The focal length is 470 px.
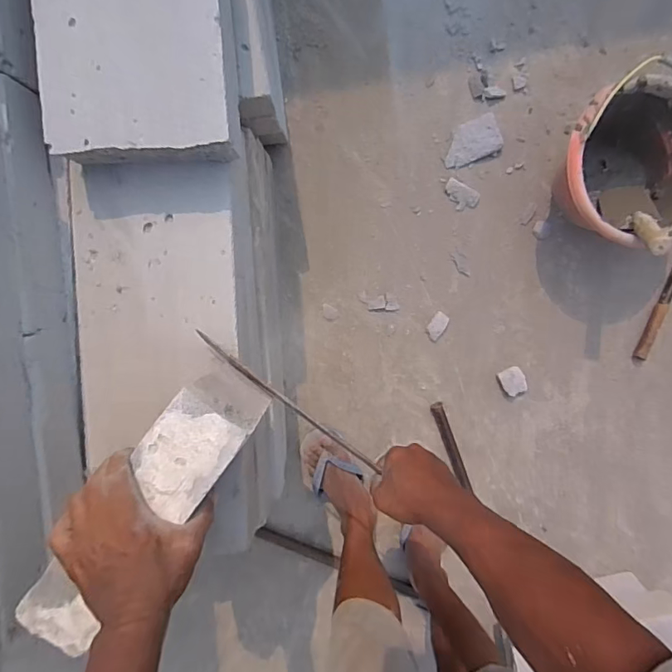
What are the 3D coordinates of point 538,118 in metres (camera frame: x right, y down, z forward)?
(0.434, -0.467, 0.949)

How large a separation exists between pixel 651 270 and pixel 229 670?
1253mm

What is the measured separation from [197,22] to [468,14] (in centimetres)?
68.6

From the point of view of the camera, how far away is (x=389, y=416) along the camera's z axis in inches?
40.16

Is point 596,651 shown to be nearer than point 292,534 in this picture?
Yes

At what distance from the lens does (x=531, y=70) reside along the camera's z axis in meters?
0.942

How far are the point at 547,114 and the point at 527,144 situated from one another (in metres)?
0.079

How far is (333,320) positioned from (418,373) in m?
0.214

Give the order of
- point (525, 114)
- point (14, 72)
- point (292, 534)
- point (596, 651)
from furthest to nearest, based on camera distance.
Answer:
point (292, 534) > point (525, 114) > point (14, 72) > point (596, 651)

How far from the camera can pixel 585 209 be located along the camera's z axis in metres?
0.783

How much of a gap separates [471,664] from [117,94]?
916mm

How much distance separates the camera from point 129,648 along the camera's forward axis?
1.253ft

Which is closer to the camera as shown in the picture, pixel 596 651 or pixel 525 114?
pixel 596 651

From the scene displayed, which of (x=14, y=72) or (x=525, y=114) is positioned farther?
(x=525, y=114)

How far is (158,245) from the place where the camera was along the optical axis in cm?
62.1

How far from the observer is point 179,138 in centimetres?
53.8

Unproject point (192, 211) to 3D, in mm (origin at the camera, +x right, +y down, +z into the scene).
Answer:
(-179, -161, 616)

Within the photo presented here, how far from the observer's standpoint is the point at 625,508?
105.4 centimetres

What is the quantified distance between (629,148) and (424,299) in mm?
533

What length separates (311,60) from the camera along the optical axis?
94.5 cm

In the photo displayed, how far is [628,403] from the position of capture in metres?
1.020

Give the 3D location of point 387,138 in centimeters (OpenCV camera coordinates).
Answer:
(11.0, -41.3, 95.6)

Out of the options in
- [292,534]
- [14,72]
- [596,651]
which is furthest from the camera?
[292,534]
